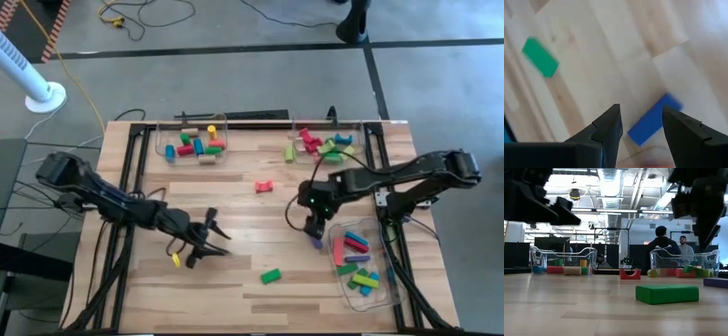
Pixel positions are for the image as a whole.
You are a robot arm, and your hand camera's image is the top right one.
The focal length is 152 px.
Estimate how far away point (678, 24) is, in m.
0.165
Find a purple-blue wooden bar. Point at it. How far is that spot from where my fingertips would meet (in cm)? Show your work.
Where the fingertips would meet: at (642, 110), depth: about 10.9 cm
Purple-blue wooden bar: at (653, 119), depth: about 18.2 cm
Forward = object depth - fingertip depth = 18.2 - 10.9 = 7.3 cm
Right of the fingertips: about 2.0 cm
Down from the fingertips: about 2.2 cm
Distance = sqrt(forward^2 + right^2 + down^2) = sqrt(7.3^2 + 2.0^2 + 2.2^2) = 7.9 cm
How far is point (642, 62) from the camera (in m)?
0.187
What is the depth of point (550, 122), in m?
0.267
